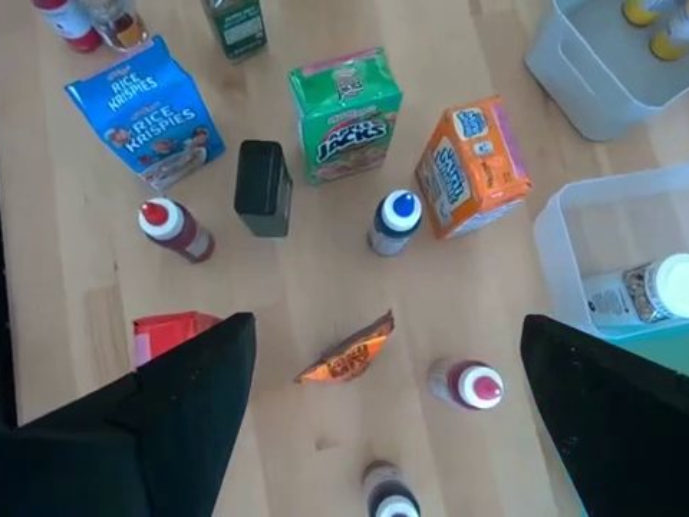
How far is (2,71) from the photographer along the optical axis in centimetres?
44.4

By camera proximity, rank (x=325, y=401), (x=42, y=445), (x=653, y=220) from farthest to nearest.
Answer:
(x=653, y=220), (x=325, y=401), (x=42, y=445)

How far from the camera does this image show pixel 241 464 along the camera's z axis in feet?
1.268

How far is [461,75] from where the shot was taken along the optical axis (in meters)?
0.458

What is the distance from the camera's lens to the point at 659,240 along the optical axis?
16.89 inches

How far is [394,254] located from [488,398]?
154 mm

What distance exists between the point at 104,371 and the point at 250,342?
355 mm

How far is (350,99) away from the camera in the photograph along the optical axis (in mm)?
316

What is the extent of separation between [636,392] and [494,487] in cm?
37.2

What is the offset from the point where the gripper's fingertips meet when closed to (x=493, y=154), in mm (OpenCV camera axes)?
(87, -87, 200)

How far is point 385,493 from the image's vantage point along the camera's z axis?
316mm

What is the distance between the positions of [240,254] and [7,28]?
323mm

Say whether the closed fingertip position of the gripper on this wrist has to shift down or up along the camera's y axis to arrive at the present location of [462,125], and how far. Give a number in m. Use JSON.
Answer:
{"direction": "up", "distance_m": 0.108}

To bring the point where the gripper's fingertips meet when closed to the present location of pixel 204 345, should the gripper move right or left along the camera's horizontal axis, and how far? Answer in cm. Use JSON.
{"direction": "left", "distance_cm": 3.7}

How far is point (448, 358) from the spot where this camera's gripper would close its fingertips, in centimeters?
31.7

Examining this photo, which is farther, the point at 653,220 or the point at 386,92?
the point at 653,220

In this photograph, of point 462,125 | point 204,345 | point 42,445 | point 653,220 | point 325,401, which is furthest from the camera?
point 653,220

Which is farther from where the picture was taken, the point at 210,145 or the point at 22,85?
the point at 22,85

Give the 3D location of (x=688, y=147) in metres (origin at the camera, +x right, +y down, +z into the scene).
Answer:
(0.340, -0.110, 0.453)

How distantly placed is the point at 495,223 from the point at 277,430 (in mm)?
267

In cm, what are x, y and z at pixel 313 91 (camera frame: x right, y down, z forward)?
(-2.1, -11.3, 31.4)

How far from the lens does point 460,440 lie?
39.6 centimetres

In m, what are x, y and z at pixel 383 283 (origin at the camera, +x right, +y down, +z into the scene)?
(0.035, 0.022, 0.418)

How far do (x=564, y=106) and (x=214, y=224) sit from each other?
1.149 feet

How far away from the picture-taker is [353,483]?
0.387 meters

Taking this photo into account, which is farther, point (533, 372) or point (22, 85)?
point (22, 85)

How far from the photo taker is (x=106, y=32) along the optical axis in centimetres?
42.4
